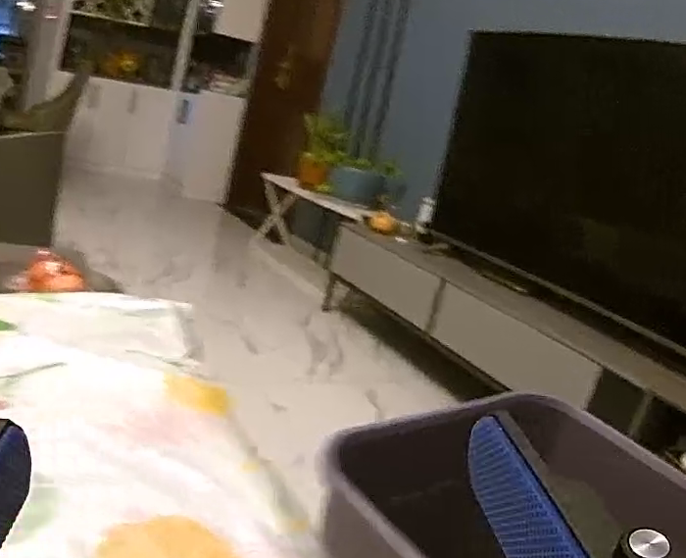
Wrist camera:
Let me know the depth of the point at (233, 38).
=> 4.28 m
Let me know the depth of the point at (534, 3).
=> 2.08 m
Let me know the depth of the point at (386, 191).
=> 2.75 m
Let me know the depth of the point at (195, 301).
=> 2.25 m
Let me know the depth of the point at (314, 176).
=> 2.83 m
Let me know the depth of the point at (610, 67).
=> 1.66 m
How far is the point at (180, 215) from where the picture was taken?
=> 3.66 m
